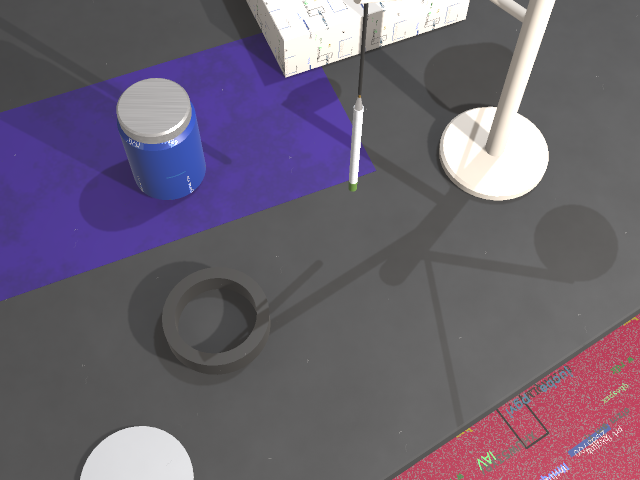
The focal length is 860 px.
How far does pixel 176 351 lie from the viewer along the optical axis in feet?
2.567

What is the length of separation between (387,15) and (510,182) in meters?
0.230

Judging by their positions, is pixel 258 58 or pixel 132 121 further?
pixel 258 58

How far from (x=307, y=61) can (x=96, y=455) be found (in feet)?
1.544

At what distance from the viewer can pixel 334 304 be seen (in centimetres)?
83.2

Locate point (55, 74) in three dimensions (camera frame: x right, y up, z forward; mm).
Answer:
(-295, 185, 965)

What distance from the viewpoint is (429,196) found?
89.2 centimetres

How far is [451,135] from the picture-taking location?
0.912 meters

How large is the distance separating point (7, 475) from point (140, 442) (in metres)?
0.117

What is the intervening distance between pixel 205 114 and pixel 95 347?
0.284 m

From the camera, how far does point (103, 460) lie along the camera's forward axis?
2.476 ft

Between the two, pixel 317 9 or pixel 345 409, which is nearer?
pixel 345 409

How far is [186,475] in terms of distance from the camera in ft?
2.458

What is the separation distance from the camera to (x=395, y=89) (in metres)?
0.958

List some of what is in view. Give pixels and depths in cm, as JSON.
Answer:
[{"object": "pen", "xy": [355, 144], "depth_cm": 72.2}]

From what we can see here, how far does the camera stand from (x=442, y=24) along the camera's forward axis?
39.27 inches

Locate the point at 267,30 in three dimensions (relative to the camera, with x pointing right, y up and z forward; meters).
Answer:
(-0.059, 0.234, 0.967)
